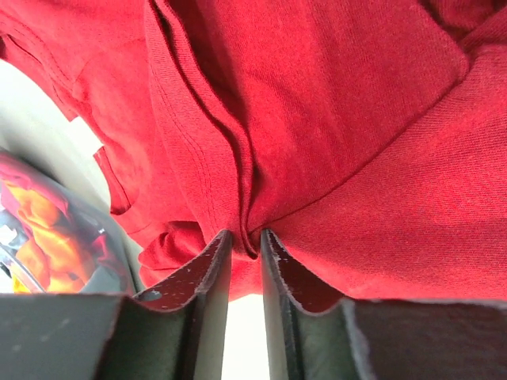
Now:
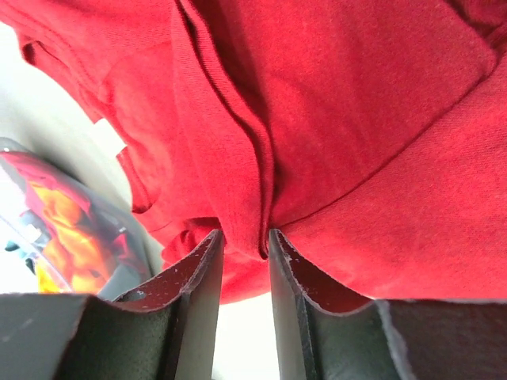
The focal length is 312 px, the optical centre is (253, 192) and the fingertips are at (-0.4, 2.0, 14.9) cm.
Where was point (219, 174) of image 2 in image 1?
[198, 177]
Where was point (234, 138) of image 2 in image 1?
[212, 140]
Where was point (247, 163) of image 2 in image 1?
[226, 166]
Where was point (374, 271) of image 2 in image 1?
[346, 276]
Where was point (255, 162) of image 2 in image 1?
[234, 166]
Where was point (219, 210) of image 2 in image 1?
[198, 213]
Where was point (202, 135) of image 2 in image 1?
[179, 137]
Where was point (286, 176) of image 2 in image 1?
[262, 180]
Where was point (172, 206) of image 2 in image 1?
[150, 208]
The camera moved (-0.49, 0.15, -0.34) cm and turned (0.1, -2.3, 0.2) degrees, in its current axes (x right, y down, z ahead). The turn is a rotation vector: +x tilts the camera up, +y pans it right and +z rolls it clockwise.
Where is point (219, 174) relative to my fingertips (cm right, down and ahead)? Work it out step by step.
In image 1: (198, 177)
Lens distortion: small
Without the rotation = (198, 177) rotated by (-0.1, 2.3, -0.2) degrees = (211, 178)
Disparity in x = 211 - 219 = -8 px, too small to triangulate
Depth ≈ 14.7 cm
Right of the camera = (x - centre x) · depth / focal length = (219 - 253) · 14.7 / 312 = -1.6 cm
Down from the camera = (y - centre y) · depth / focal length = (174 - 192) · 14.7 / 312 = -0.8 cm
Offset = (right, down, depth) - fingertips = (-1.6, -0.8, 14.7) - (-0.4, 2.0, 14.9) = (-1.2, -2.8, -0.2) cm
Between the fingers? no
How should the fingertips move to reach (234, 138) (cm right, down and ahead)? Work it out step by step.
In image 1: (212, 140)
Lens distortion: small, but the parallax is too slight for a reliable depth
Depth ≈ 13.7 cm
Right of the camera = (x - centre x) · depth / focal length = (234 - 253) · 13.7 / 312 = -0.8 cm
Down from the camera = (y - centre y) · depth / focal length = (138 - 192) · 13.7 / 312 = -2.4 cm
Offset = (right, down, depth) - fingertips = (-0.8, -2.4, 13.7) - (-0.4, 2.0, 14.9) = (-0.4, -4.4, -1.2) cm
Between the fingers? no
